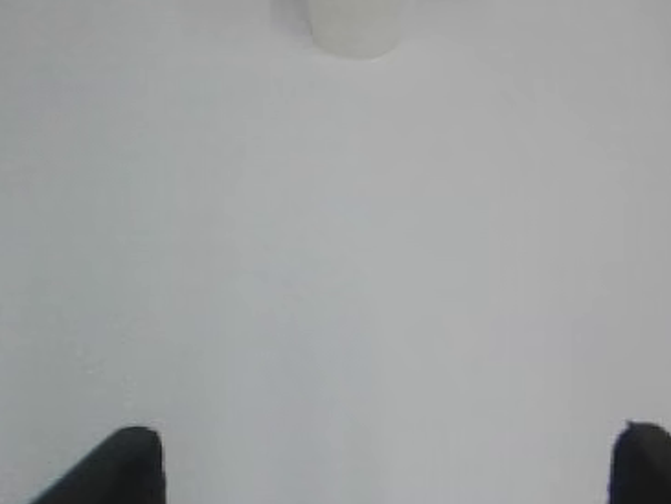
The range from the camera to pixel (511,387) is 39.1 cm.
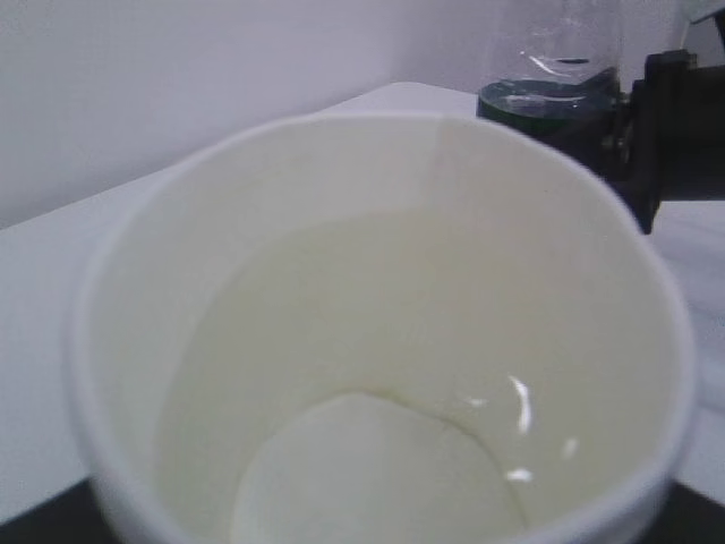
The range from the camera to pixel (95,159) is 42.5 cm.
